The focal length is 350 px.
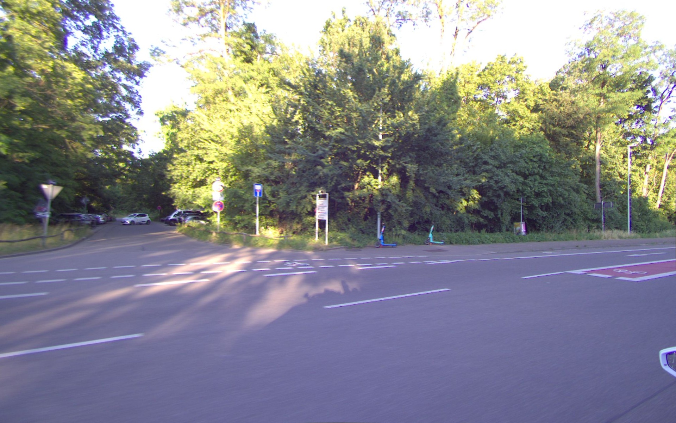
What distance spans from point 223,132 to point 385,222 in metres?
11.0

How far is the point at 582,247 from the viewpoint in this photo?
64.2ft

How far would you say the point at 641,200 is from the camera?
118 feet

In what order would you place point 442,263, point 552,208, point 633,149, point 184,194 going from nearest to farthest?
point 442,263, point 184,194, point 552,208, point 633,149

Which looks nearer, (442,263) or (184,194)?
(442,263)

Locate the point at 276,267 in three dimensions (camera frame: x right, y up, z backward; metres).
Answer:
(-1.86, -1.49, -10.10)

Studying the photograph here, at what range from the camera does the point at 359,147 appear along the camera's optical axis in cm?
1766

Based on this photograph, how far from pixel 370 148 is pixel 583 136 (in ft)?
102

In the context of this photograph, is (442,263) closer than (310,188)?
Yes

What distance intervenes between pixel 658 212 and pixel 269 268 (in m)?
48.2

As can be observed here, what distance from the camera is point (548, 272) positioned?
382 inches

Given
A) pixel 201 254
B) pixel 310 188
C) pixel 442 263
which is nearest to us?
pixel 442 263

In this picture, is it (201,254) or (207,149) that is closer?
(201,254)

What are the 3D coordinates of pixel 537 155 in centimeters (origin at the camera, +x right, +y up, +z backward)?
(1467, 421, -2585)

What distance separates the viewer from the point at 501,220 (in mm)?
24866

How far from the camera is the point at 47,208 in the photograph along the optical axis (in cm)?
1971

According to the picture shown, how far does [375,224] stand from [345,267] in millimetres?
8979

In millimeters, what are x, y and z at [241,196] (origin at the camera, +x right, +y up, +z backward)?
(-6195, 1071, -21676)

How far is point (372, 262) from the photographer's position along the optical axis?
11.8 meters

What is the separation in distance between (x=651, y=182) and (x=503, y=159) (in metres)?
35.8

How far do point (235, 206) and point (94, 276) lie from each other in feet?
42.7

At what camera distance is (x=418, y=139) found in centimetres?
1796

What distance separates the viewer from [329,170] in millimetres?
15673
